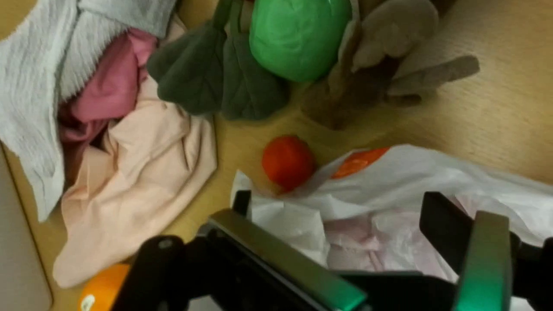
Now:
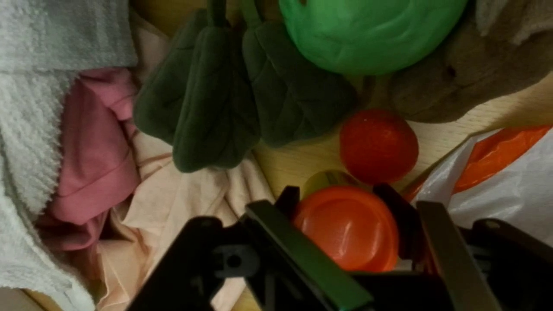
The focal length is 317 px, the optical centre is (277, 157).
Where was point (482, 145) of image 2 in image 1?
[355, 154]
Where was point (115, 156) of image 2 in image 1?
[125, 86]
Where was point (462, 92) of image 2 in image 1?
[332, 99]
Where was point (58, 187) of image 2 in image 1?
[83, 89]
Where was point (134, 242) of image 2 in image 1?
[110, 155]
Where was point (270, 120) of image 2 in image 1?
[228, 96]
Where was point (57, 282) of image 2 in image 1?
[46, 165]
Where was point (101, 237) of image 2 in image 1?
[91, 143]
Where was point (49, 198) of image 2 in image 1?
[75, 94]
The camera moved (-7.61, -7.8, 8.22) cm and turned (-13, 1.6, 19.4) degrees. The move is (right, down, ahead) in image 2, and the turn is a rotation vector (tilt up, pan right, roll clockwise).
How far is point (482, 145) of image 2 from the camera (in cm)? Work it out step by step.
In image 1: (355, 154)
Lens distortion: small
Corrected for the turn = (355, 154) rotated by (13, -1.6, -19.4) degrees = (331, 57)
Disparity in x = 331 - 482 = -151 px
Pixels from centre = 331 - 277 = 54 px
Depth = (focal length * move right - pixels from centre * move ahead) / disparity = (317 * (-7.61) - 54 * 8.22) / (-151) = (-2412.37 - 443.88) / (-151) = -2856.25 / (-151) = 18.9 cm
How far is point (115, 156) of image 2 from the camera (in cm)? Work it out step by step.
In image 1: (125, 86)
Lens distortion: small
Corrected for the turn = (125, 86) rotated by (13, -1.6, -19.4) degrees = (76, 68)
Disparity in y = 68 - 156 = -88 px
Pixels from centre = 68 - 157 = -89 px
Depth = (focal length * move down - pixels from centre * move ahead) / disparity = (317 * (-7.8) - (-89) * 8.22) / (-88) = (-2472.6 - (-731.58)) / (-88) = -1741.02 / (-88) = 19.8 cm
